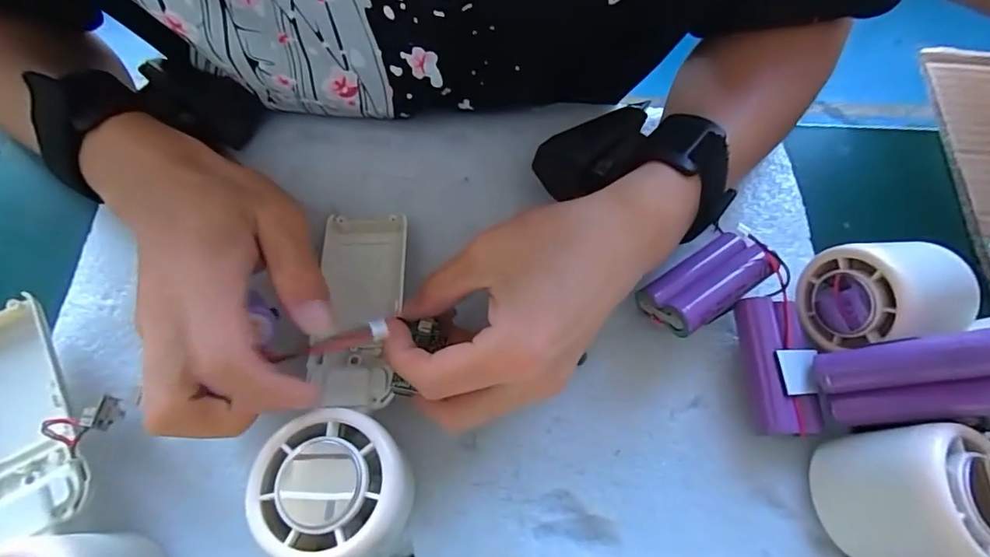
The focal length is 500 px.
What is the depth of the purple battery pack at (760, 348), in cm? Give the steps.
Edges: (761, 296), (793, 435)
Real size: about 7.0 cm
Apparent size = sqrt((793 - 761)^2 + (435 - 296)^2) = 143 px
Depth = focal length * real size / apparent size = 500 * 7.0 / 143 = 24.5 cm
